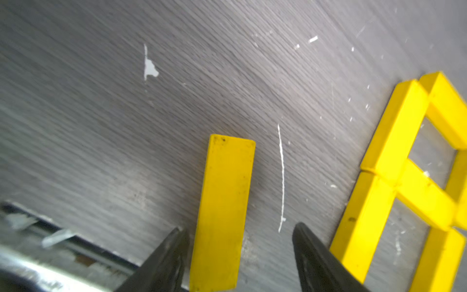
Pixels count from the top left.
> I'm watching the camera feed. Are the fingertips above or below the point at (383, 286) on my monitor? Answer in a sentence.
The fingertips appear above the point at (383, 286) in the photo.
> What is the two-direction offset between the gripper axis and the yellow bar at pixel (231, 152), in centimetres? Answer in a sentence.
Aligning the claw with the yellow bar at pixel (231, 152) in the tool frame takes 0.3 cm to the left and 3.9 cm up.
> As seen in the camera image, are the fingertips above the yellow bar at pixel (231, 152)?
No.
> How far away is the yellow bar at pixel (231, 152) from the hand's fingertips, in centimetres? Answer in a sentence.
The straight-line distance between the gripper tips and the yellow bar at pixel (231, 152) is 4.4 cm.
